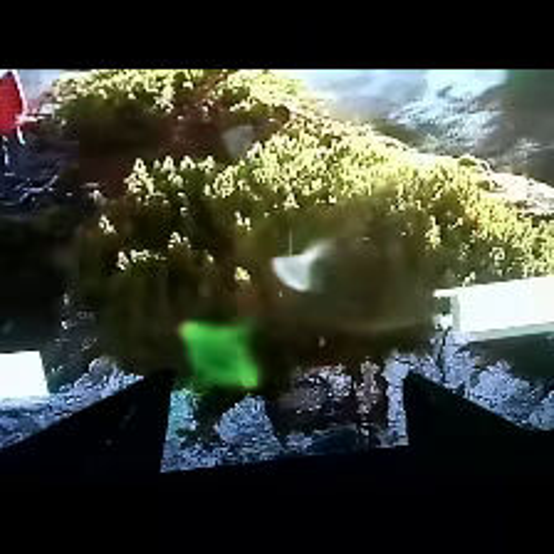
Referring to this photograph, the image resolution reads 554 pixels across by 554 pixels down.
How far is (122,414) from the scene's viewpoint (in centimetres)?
13.8
